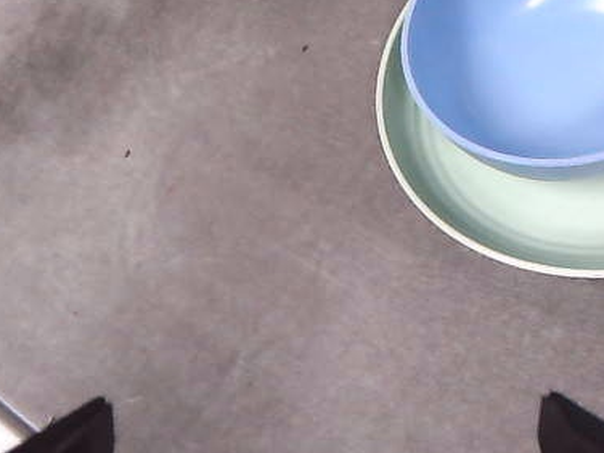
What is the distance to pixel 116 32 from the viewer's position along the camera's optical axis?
0.483m

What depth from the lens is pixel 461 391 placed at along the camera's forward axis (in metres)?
0.313

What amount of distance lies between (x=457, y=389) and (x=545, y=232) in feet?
0.272

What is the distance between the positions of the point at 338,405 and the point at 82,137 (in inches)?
9.53

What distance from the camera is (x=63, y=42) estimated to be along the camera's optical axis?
0.499 m

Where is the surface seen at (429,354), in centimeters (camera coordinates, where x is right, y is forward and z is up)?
(5.8, 32.5, -5.8)

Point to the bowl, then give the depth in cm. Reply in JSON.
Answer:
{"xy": [571, 13], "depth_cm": 36.5}

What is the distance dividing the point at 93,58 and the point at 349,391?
28.6cm

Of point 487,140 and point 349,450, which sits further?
point 487,140

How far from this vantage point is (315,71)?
16.15 inches

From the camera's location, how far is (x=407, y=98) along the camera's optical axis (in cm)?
37.8

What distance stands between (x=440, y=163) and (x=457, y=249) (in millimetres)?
48

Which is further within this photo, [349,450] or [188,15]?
[188,15]

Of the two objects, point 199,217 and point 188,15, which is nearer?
point 199,217

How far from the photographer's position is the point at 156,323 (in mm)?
385

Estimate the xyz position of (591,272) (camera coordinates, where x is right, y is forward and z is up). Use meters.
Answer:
(0.120, 0.297, -0.019)

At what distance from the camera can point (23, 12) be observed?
0.528 m

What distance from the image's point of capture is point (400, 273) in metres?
0.346
